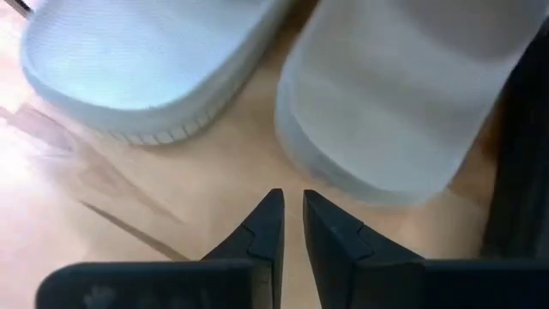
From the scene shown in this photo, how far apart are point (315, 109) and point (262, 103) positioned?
0.034m

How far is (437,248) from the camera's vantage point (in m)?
0.121

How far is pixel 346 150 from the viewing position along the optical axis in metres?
0.100

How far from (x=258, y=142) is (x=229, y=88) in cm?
2.7

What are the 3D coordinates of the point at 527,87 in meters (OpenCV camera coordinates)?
(0.114, -0.030, 0.125)

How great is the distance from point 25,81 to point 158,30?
71 millimetres

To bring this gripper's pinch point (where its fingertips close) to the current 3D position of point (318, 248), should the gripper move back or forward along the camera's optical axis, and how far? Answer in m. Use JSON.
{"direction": "back", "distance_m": 0.022}

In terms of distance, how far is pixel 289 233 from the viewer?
0.119 m

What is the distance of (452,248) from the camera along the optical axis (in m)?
0.121

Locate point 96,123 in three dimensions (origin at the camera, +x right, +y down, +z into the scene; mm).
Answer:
(-65, -12, 102)

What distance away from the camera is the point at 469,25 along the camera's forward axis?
0.118 m

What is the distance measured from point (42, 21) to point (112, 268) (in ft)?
0.374

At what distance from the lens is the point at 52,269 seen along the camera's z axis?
0.111m

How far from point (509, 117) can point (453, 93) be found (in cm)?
4.2

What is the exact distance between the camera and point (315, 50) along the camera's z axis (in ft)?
0.361

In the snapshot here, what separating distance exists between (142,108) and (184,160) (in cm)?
3.2

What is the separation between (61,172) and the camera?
4.70 inches

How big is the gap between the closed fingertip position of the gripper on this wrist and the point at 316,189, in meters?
0.015

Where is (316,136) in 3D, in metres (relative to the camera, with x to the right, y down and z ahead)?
(0.016, -0.007, 0.101)

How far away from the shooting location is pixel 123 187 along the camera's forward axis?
120 mm

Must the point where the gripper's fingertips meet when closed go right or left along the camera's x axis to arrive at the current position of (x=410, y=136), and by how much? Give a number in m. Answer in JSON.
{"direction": "right", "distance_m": 0.041}

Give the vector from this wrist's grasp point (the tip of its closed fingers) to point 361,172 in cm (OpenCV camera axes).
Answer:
(2.0, -1.2, -1.2)
